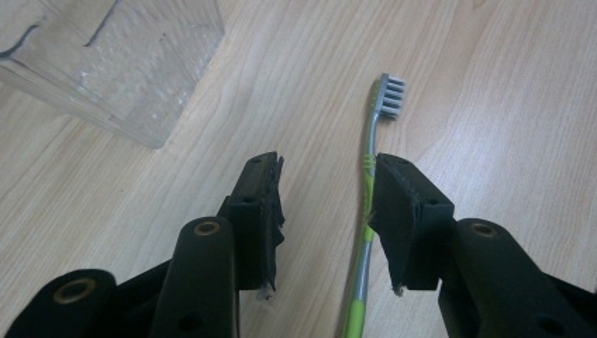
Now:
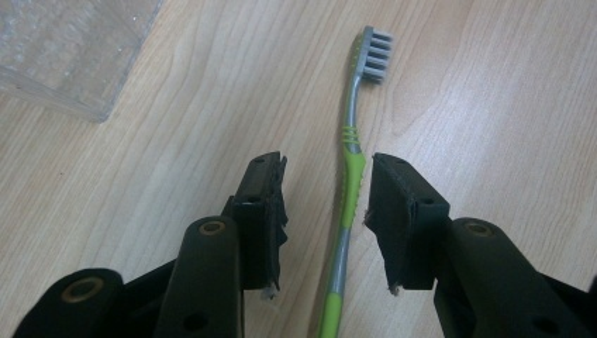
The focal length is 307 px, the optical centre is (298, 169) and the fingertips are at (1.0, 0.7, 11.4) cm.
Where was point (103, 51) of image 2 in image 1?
[162, 92]
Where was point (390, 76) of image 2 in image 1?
[403, 114]
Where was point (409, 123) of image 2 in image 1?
[420, 153]
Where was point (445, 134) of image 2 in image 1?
[452, 163]
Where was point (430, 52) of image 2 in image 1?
[437, 95]
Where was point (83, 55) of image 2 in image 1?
[145, 96]
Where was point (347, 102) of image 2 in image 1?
[367, 134]
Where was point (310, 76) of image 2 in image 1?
[335, 113]
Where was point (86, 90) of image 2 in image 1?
[148, 122]
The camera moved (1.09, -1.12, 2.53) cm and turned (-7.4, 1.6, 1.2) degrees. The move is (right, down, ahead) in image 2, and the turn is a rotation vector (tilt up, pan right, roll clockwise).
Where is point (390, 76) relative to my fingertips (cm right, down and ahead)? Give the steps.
Match in image 1: (403, 114)
Lens distortion: small
Corrected for the turn = (403, 114) rotated by (7.4, -1.6, -1.2) degrees = (395, 70)
Parallax in y = 70 - 76 = -6 px, too small to triangulate
Depth: about 16.7 cm
Right of the camera = (x - centre x) * depth / focal length = (390 - 298) * 16.7 / 307 = 5.0 cm
Down from the camera = (y - centre y) * depth / focal length = (76 - 169) * 16.7 / 307 = -5.1 cm
Offset = (right, down, depth) - fingertips = (5.0, -5.1, 16.7) - (1.0, 0.7, 11.4) = (4.0, -5.8, 5.3) cm
Would the fingertips close on that exact spot? no
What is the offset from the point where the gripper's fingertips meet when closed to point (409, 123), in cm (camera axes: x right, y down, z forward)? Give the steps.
Match in image 1: (420, 153)
Lens distortion: small
Corrected for the turn = (420, 153) rotated by (7.4, -1.6, -1.2) degrees = (411, 111)
Parallax in y = 111 - 123 = -12 px
Pixels from centre = 111 - 169 = -58 px
Depth = (focal length * move down - pixels from centre * move ahead) / parallax = (307 * (-1.12) - (-58) * 2.53) / (-12) = (-343.84 - (-146.74)) / (-12) = -197.1 / (-12) = 16.4 cm
Right of the camera = (x - centre x) * depth / focal length = (409 - 298) * 16.4 / 307 = 5.9 cm
Down from the camera = (y - centre y) * depth / focal length = (123 - 169) * 16.4 / 307 = -2.5 cm
Offset = (right, down, depth) - fingertips = (5.9, -2.5, 16.4) - (1.0, 0.7, 11.4) = (4.9, -3.2, 5.0) cm
Would the fingertips close on that exact spot? no
